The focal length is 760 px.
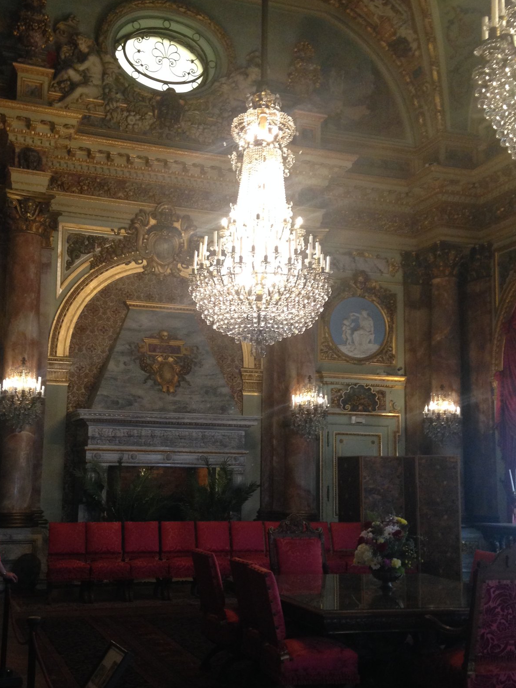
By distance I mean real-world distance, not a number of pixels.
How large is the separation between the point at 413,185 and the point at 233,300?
18.9 ft

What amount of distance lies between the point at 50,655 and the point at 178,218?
6.83m

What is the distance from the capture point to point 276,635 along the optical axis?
4513mm

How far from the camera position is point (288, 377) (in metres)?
11.0

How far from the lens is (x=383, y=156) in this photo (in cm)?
1220

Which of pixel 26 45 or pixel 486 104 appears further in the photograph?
pixel 26 45

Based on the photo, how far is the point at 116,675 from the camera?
7.77ft

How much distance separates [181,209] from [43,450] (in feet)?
13.0

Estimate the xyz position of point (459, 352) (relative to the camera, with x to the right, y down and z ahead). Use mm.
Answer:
(3044, 128, 11745)

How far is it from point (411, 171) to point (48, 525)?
7.66 meters

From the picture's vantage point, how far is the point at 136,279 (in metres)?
10.9

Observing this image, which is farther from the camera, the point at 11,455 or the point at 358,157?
the point at 358,157

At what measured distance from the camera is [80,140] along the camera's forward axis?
10263mm

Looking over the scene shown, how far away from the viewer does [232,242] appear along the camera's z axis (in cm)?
720

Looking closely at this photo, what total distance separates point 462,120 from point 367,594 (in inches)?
341

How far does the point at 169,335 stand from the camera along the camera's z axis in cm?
1078

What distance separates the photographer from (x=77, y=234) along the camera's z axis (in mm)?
10591

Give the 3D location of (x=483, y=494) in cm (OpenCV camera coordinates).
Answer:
(328, 220, 1123)

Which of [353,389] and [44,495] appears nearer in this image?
[44,495]

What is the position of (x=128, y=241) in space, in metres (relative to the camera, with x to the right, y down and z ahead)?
(-1.84, -1.45, 10.81)

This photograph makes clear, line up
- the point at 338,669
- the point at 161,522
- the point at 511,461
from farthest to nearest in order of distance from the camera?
the point at 511,461
the point at 161,522
the point at 338,669

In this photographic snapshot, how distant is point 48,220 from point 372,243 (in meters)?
5.02

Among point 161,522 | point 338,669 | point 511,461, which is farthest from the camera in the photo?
point 511,461
